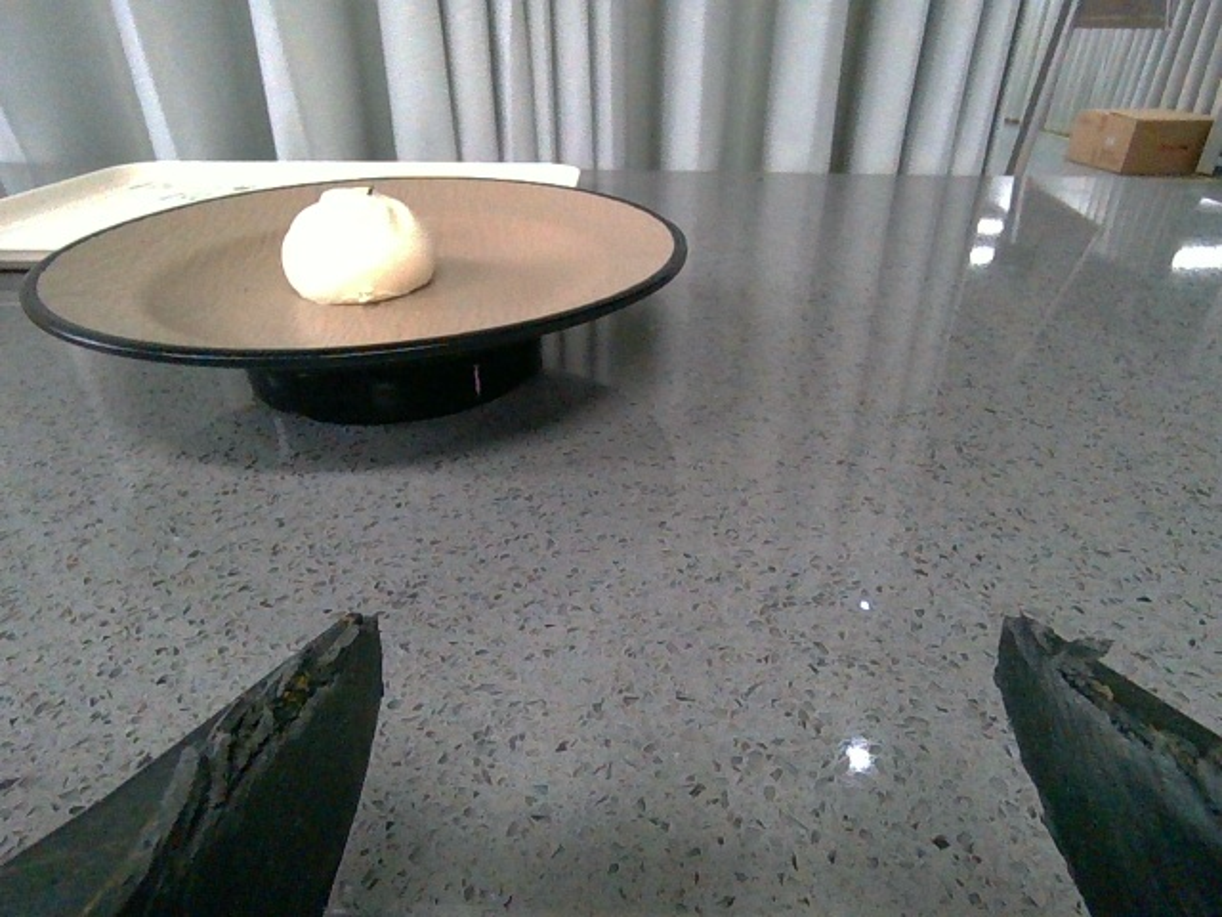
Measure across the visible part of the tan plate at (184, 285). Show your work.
Physical span ~ 20.7 cm
Edge pixels: (23, 292), (684, 251)
Span in the image = sqrt((684 - 23)**2 + (292 - 251)**2) = 662 px
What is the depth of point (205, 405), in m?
0.265
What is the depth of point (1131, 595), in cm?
18.0
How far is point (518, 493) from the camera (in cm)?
21.7
